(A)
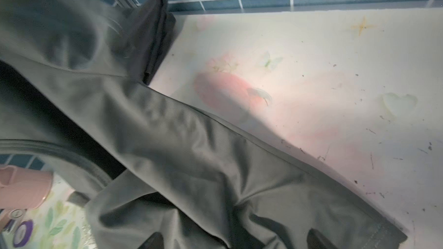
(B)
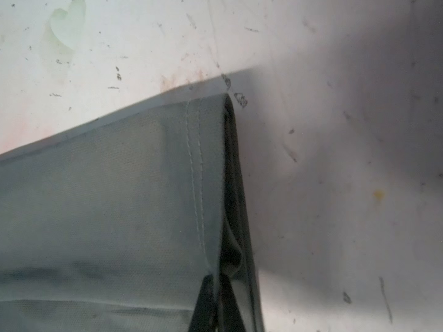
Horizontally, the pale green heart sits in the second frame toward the left.
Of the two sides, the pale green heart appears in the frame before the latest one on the right.
